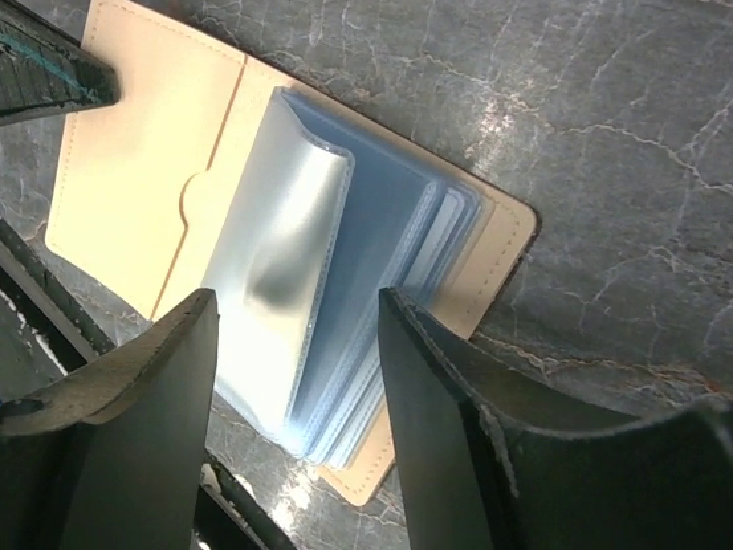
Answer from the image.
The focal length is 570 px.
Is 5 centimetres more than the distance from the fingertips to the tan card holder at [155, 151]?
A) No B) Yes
A)
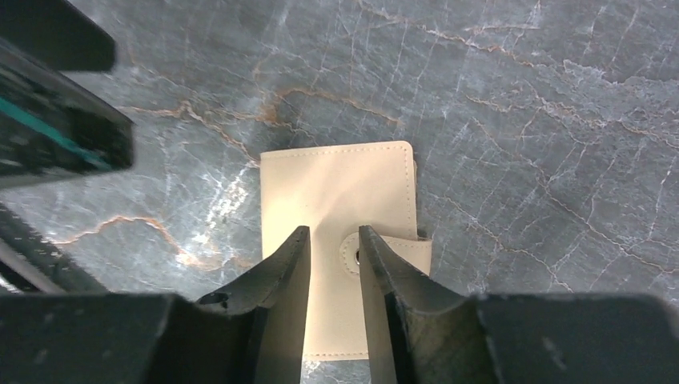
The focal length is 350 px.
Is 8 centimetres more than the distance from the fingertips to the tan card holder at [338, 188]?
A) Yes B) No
A)
